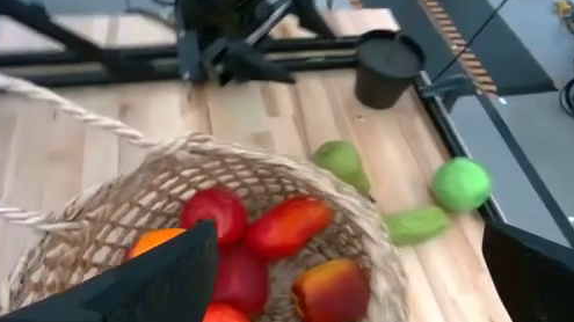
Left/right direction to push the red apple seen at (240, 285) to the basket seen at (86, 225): left.
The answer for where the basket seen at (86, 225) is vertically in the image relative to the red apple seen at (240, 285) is up.
